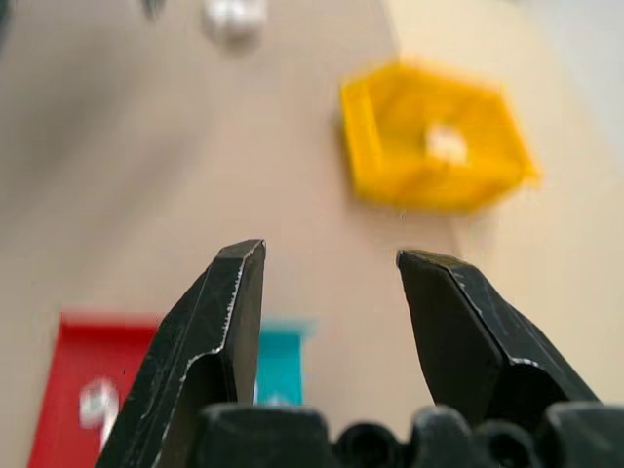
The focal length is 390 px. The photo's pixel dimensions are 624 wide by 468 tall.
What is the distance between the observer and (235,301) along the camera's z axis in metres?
0.07

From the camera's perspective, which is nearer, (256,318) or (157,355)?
(157,355)

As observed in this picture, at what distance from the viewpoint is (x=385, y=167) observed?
314 mm

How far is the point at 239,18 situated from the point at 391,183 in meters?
0.24

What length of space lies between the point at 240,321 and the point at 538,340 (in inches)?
1.95

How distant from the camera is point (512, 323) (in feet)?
0.21

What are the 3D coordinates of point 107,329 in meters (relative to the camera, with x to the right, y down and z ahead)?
(-0.112, 0.054, 0.216)

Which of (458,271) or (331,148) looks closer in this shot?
(458,271)

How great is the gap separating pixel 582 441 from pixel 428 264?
3.9 cm

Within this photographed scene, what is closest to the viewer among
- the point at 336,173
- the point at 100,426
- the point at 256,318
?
the point at 256,318

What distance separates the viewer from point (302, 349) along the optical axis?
26.2cm

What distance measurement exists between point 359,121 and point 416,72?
7.0 cm

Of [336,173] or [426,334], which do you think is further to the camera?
[336,173]

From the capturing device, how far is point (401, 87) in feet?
1.18

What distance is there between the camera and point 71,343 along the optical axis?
0.21 m

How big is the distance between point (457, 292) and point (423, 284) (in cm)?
1.5

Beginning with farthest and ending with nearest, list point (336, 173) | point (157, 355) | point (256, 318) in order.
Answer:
point (336, 173) → point (256, 318) → point (157, 355)

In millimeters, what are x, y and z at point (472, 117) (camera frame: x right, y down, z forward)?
(176, -123, 405)

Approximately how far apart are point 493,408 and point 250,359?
1.70 inches

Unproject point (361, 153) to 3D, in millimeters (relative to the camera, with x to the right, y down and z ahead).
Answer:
(48, -70, 336)

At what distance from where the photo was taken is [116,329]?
21.7cm

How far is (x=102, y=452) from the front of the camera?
5.1cm

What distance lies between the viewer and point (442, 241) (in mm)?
378
